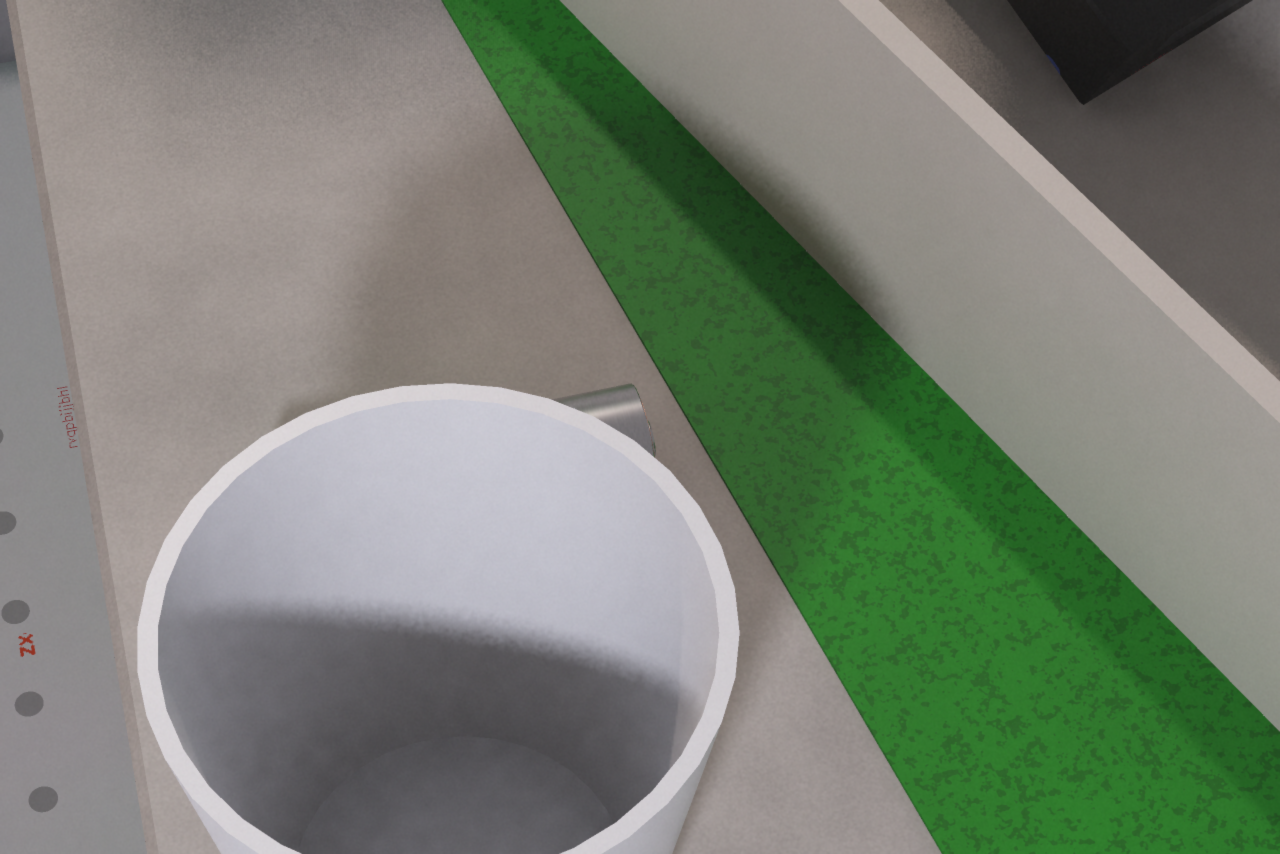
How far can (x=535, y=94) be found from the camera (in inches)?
27.17

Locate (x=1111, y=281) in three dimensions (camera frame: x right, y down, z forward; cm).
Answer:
(7.7, -2.4, 57.7)

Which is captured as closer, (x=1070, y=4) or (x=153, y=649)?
(x=153, y=649)

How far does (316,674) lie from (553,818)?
50 mm

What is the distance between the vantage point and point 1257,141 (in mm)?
680

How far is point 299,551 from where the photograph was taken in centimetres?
55.8

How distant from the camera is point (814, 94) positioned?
2.071 feet

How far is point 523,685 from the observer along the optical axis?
0.592m

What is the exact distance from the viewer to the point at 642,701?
56.9 cm

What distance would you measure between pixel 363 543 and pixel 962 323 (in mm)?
127

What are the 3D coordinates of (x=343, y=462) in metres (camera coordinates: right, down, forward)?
(-0.046, 0.006, 0.550)

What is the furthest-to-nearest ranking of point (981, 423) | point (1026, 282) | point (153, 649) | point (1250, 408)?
point (981, 423) → point (1026, 282) → point (1250, 408) → point (153, 649)

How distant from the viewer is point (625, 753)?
1.909 feet

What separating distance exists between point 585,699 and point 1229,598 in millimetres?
112

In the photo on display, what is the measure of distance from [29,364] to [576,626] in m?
1.270

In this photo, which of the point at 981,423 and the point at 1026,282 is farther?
the point at 981,423

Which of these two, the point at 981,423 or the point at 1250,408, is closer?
the point at 1250,408

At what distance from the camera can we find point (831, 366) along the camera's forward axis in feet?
2.143

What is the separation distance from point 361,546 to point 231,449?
3.37 inches

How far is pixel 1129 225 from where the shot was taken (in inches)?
26.32

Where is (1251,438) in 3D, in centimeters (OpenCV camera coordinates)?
(9.8, 0.2, 56.5)

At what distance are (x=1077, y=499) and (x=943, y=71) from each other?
0.084m

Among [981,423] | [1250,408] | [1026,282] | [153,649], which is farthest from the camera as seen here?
[981,423]
